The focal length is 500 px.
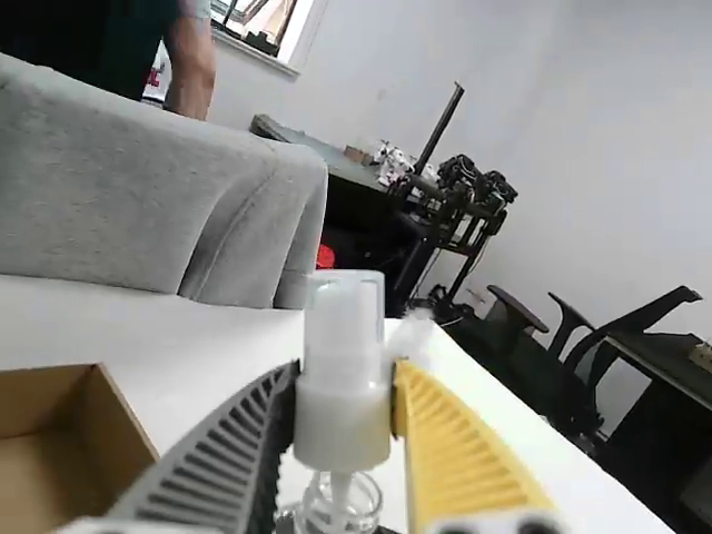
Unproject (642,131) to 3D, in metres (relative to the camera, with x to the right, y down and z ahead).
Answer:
(1.363, -0.655, 2.405)

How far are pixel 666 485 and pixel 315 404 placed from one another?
63.51 inches

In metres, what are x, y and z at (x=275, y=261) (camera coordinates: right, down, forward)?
(-0.094, -0.008, 0.576)

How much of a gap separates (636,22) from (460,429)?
302.5 centimetres

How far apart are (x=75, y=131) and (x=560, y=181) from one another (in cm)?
267.3

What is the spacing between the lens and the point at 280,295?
2.047 feet

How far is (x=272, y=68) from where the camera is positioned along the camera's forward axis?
2547mm

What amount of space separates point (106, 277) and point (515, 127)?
283.4 centimetres

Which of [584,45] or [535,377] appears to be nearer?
[535,377]

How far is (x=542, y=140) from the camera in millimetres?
2803

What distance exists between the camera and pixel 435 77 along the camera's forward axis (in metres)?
2.993

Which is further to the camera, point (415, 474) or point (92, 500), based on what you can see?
point (92, 500)

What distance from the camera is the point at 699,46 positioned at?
2244 millimetres

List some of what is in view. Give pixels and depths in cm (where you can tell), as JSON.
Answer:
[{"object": "window", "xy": [268, 22]}, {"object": "pale wall", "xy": [623, 134], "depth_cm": 247.5}, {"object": "dark desk", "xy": [335, 156]}]

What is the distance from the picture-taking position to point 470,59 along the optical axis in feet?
9.923

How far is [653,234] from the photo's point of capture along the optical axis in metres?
2.312

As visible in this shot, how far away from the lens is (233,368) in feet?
1.564
